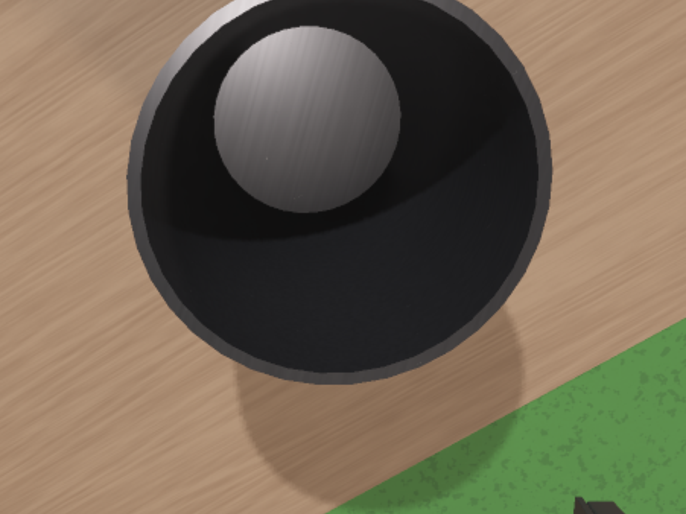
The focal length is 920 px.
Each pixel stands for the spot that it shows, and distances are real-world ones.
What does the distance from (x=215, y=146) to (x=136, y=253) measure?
46 millimetres

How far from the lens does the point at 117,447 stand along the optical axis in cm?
31.7

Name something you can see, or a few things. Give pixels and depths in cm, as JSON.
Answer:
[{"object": "cup", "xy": [339, 177], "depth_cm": 29.3}]

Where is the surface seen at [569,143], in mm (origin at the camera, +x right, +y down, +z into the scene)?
(71, -36, 302)

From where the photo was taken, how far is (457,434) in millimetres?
330

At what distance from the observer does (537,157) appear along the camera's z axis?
0.202m

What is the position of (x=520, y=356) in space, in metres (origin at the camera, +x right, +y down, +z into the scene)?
(0.060, 0.034, 0.323)

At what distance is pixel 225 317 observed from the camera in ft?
0.708

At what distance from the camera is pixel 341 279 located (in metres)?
0.253

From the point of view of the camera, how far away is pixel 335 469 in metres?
0.329

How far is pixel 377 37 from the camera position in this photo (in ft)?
0.846

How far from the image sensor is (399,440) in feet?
1.077
